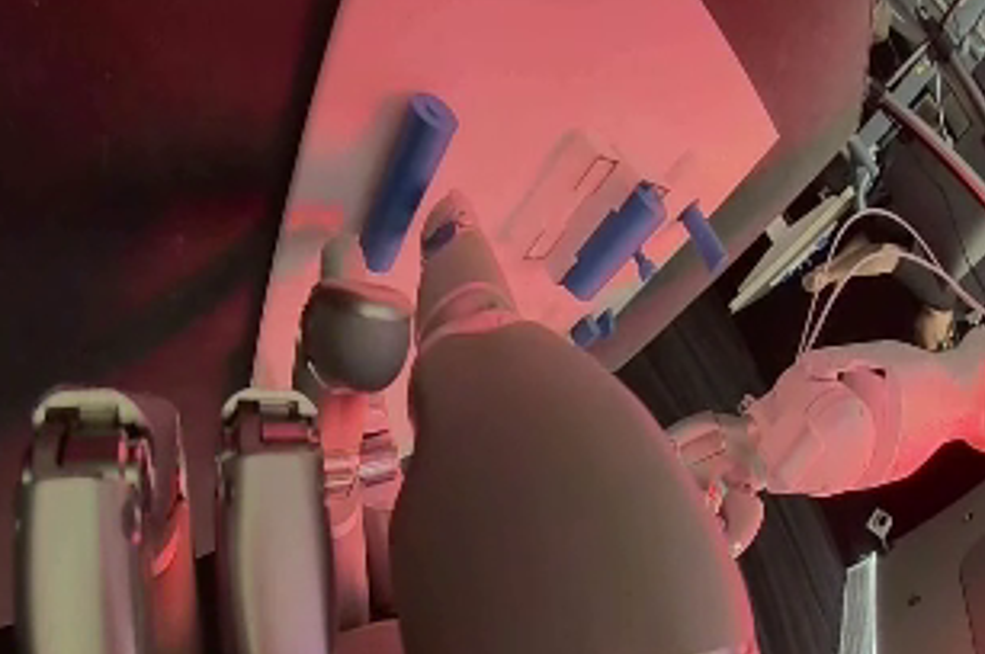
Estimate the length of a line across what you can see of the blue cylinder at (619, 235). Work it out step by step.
True size ≈ 6.1 cm
Opposite edges: (567, 288), (660, 195)
Size in the image = √((660 − 567)² + (288 − 195)²) = 132 px
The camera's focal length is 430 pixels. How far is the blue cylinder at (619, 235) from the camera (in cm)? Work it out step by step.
Depth = focal length × true size ÷ size in the image = 430 × 6.1 ÷ 132 = 19.9 cm
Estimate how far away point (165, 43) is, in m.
0.071
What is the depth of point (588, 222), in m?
0.191
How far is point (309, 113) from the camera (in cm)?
10.1
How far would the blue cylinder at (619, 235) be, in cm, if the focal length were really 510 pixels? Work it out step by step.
Depth = focal length × true size ÷ size in the image = 510 × 6.1 ÷ 132 = 23.6 cm
